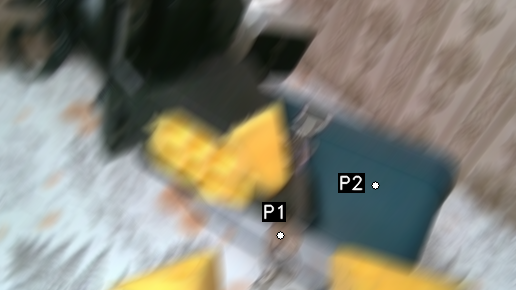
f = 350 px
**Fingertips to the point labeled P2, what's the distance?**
approx. 105 mm

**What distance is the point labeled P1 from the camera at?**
approx. 156 mm

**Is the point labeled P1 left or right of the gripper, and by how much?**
right: 3 mm

